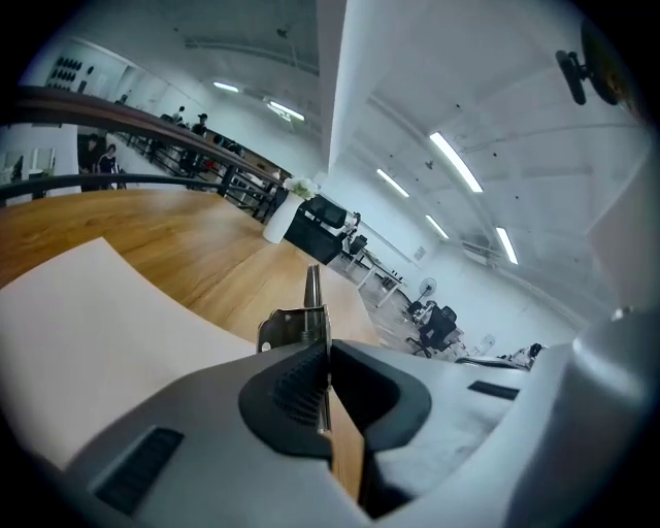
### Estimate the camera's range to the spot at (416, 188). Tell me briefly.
It's 4.44 metres away.

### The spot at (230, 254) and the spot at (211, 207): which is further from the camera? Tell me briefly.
I'd go with the spot at (211, 207).

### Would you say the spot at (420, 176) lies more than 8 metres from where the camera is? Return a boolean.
False

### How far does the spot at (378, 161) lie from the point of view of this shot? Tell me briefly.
Around 4.34 metres.

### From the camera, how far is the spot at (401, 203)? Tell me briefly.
Around 5.27 metres.

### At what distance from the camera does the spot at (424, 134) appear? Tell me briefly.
Estimated at 2.26 metres.

